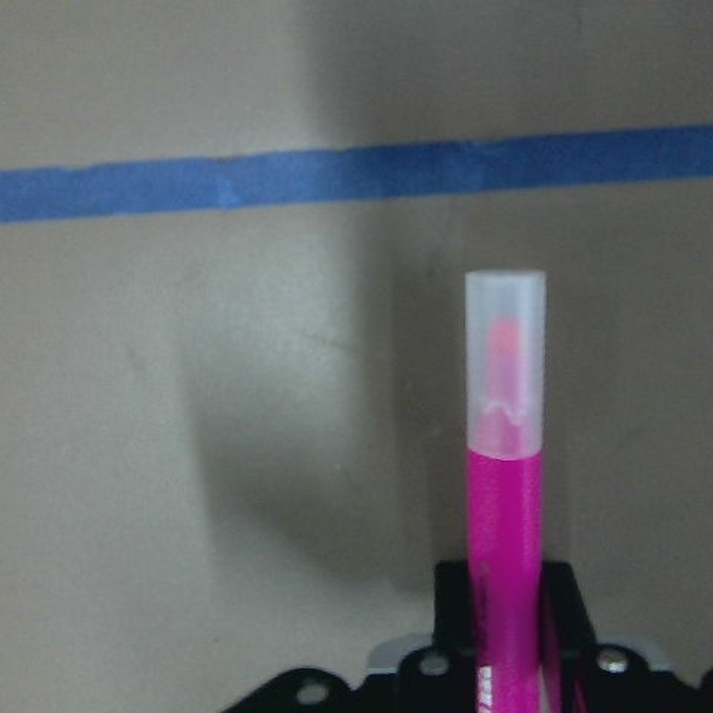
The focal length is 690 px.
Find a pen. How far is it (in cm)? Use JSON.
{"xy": [502, 300], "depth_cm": 13.4}
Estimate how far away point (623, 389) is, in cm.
14.8
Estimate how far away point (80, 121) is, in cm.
13.2
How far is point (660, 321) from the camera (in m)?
0.145
